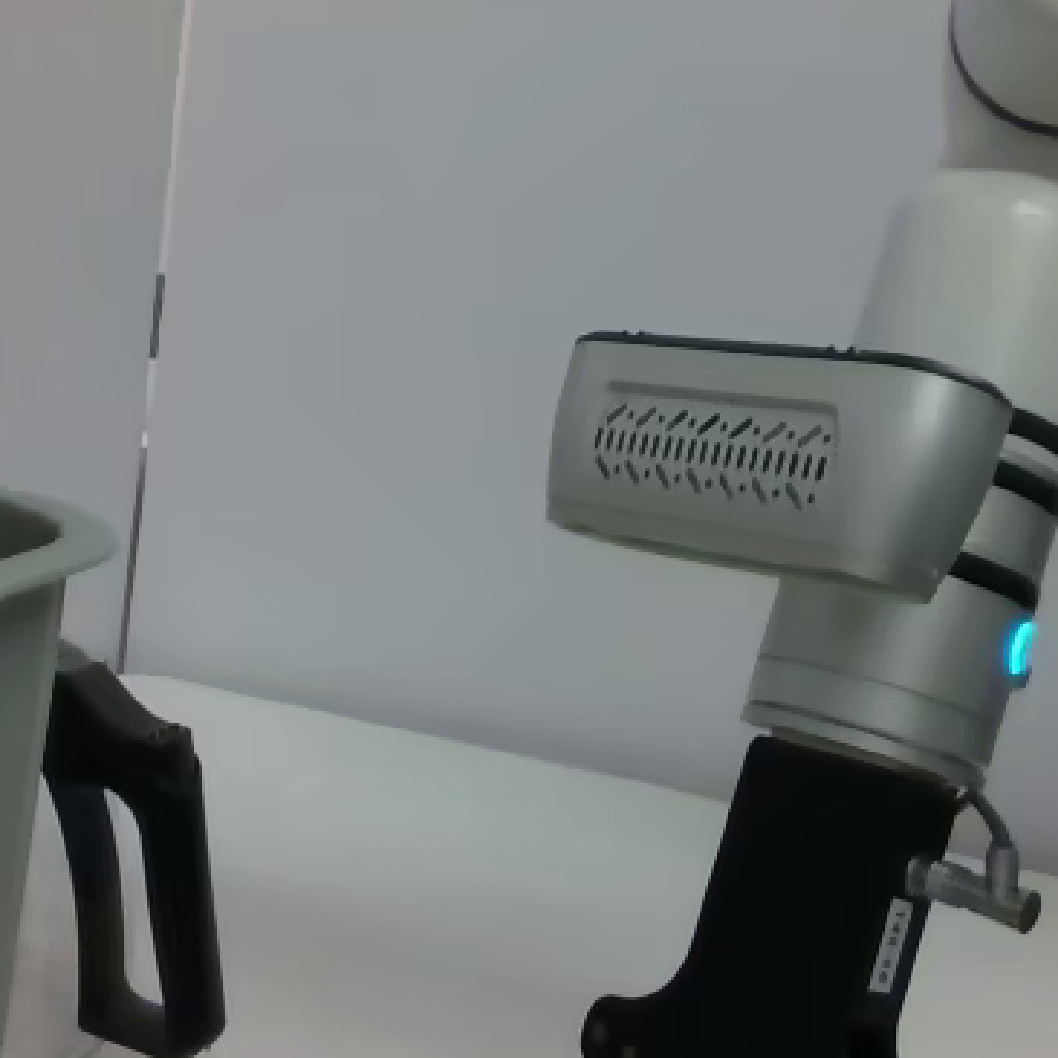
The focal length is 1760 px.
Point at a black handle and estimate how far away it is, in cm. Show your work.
Pixel: (108, 747)
Endpoints: (112, 673), (151, 1055)
Apparent span = sqrt((151 - 112)^2 + (1055 - 673)^2) = 384 px
Actual span: about 10.6 cm
Distance = focal length * actual span / apparent span = 1760 * 10.6 / 384 = 48.6 cm
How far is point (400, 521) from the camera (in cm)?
87.4
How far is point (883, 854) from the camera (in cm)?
38.4
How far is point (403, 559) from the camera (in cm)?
87.7
